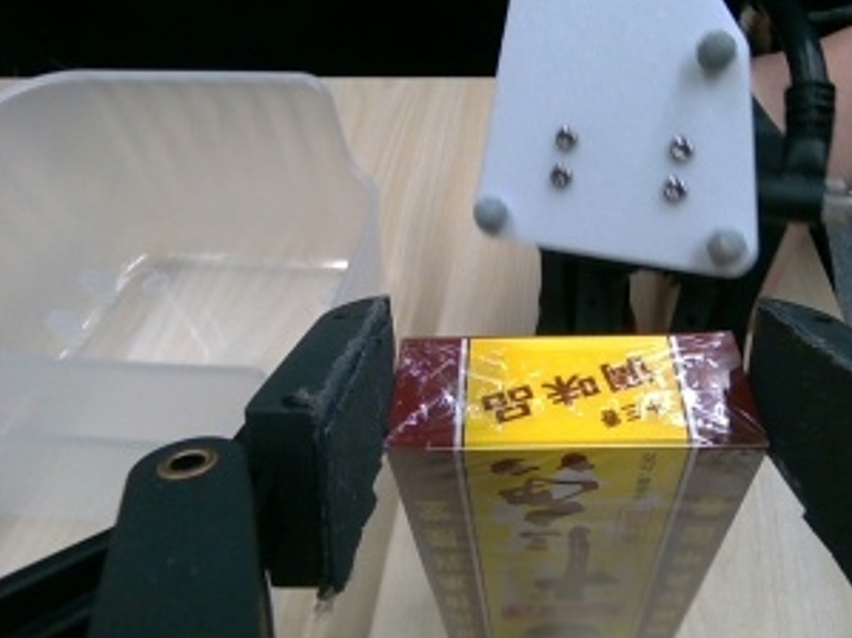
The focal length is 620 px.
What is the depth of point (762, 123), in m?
0.156
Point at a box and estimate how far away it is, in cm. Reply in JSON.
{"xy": [574, 445], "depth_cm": 8.2}
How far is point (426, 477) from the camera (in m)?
0.087
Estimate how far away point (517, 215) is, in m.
0.127
